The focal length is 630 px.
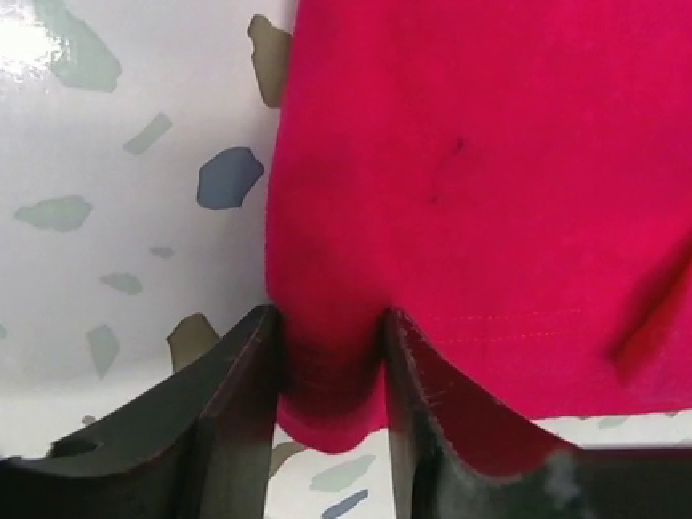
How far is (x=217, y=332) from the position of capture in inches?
5.97

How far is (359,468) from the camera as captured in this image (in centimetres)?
19.2

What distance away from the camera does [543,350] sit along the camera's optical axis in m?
0.175

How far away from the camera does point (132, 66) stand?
0.114m

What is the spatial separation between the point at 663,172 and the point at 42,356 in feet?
0.502

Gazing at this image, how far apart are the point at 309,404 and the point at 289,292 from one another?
1.26 inches

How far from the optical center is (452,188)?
0.139m

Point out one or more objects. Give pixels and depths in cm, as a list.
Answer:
- cloth (514, 116): 13.3 cm

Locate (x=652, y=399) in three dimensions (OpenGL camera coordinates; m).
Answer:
(0.096, -0.044, -0.195)

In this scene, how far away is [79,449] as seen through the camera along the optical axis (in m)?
0.072

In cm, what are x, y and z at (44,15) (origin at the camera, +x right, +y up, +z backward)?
(-5.2, 4.2, -10.6)

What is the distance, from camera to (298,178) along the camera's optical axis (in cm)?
12.7

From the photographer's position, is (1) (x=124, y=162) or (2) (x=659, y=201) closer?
(1) (x=124, y=162)

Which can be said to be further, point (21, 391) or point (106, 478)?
point (21, 391)

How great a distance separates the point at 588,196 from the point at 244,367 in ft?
0.308

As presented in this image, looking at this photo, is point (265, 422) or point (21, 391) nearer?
point (265, 422)

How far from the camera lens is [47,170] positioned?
12.1 centimetres

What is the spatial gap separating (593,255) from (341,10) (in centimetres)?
9.3
